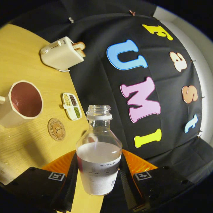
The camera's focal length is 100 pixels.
distance camera the small divided dish located at (72,106)

425 mm.

Tell me the distance from the viewpoint to the point at (172,86).

729 mm.

What's the distance from my viewpoint to the round wooden coaster located at (56,129)?

267 mm.

distance camera the cream toaster located at (62,53)

327 mm.

